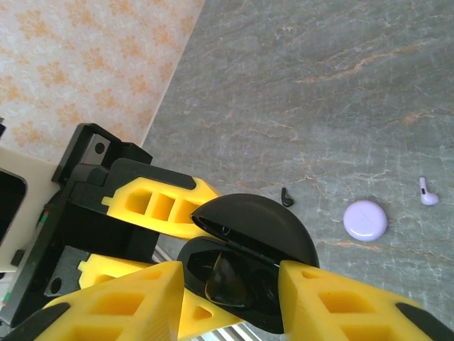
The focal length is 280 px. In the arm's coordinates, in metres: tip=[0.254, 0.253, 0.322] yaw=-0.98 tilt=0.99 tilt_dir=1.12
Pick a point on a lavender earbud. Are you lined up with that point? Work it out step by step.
Lavender earbud: pixel (426, 192)
Where the gripper would land, going straight down: (238, 272)
Error right in the image ≈ 0.051 m
Error up in the image ≈ 0.081 m
Image right, in the arm's axes = (cos(yaw), sin(yaw)) = (cos(-0.98), sin(-0.98)) = (0.557, -0.830)
Image up, in the arm's axes = (-sin(yaw), cos(yaw)) = (0.830, 0.557)
Move = error right · image right + error up · image up = 0.051 · (0.557, -0.830) + 0.081 · (0.830, 0.557) = (0.096, 0.003) m
Goal = tip + move = (0.254, 0.253) + (0.096, 0.003) = (0.350, 0.256) m
Length of the move = √(0.096² + 0.003²) = 0.096 m
Lined up (within 0.02 m)? 0.096 ≥ 0.02, so no
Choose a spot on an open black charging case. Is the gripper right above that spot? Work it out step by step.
Open black charging case: pixel (255, 227)
Where the gripper would land, going straight down: (238, 272)
Error right in the image ≈ 0.013 m
Error up in the image ≈ 0.013 m
Image right, in the arm's axes = (cos(yaw), sin(yaw)) = (cos(-0.98), sin(-0.98)) = (0.557, -0.830)
Image up, in the arm's axes = (-sin(yaw), cos(yaw)) = (0.830, 0.557)
Move = error right · image right + error up · image up = 0.013 · (0.557, -0.830) + 0.013 · (0.830, 0.557) = (0.018, -0.004) m
Goal = tip + move = (0.254, 0.253) + (0.018, -0.004) = (0.272, 0.249) m
Length of the move = √(0.018² + (-0.004)²) = 0.018 m
Lined up (within 0.02 m)? 0.018 < 0.02, so yes
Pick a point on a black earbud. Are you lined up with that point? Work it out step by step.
Black earbud: pixel (286, 197)
Where the gripper would land, going straight down: (238, 272)
Error right in the image ≈ -0.125 m (as if seen from straight overhead; perspective puts the point's pixel right of the landing spot)
Error up in the image ≈ 0.107 m
Image right, in the arm's axes = (cos(yaw), sin(yaw)) = (cos(-0.98), sin(-0.98)) = (0.557, -0.830)
Image up, in the arm's axes = (-sin(yaw), cos(yaw)) = (0.830, 0.557)
Move = error right · image right + error up · image up = -0.125 · (0.557, -0.830) + 0.107 · (0.830, 0.557) = (0.019, 0.163) m
Goal = tip + move = (0.254, 0.253) + (0.019, 0.163) = (0.273, 0.416) m
Length of the move = √(0.019² + 0.163²) = 0.164 m
Lined up (within 0.02 m)? 0.164 ≥ 0.02, so no
